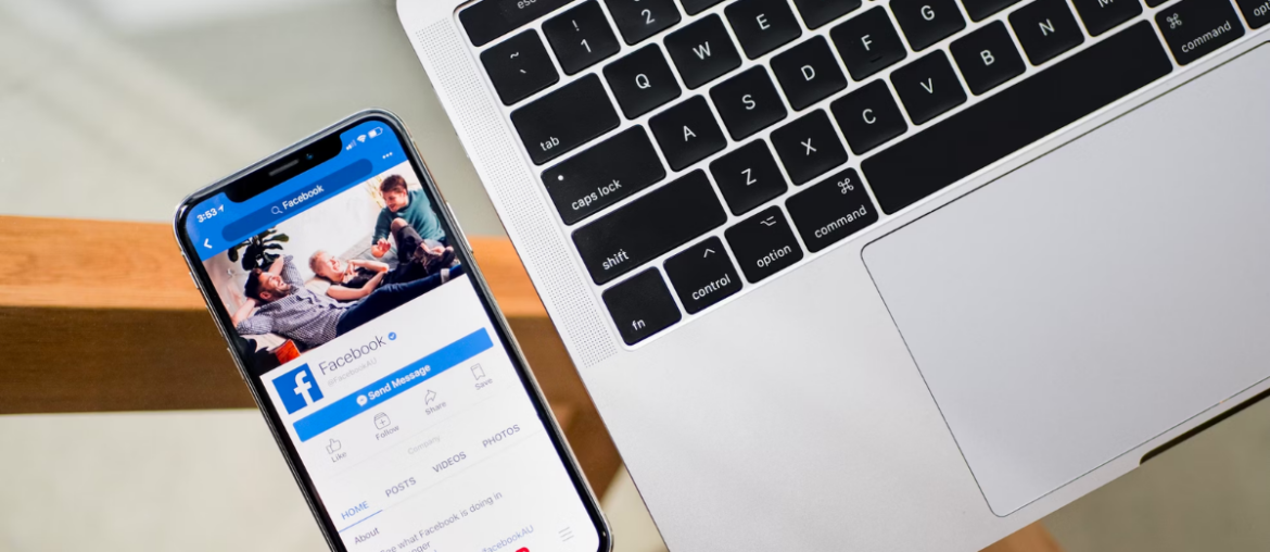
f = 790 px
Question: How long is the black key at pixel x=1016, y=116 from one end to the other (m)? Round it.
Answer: ~0.09 m

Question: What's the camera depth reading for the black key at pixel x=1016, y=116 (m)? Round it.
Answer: ~0.22 m

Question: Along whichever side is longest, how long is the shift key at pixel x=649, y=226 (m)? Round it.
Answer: ~0.04 m

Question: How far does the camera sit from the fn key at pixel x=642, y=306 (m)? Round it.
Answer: ~0.22 m

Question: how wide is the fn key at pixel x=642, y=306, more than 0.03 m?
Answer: no

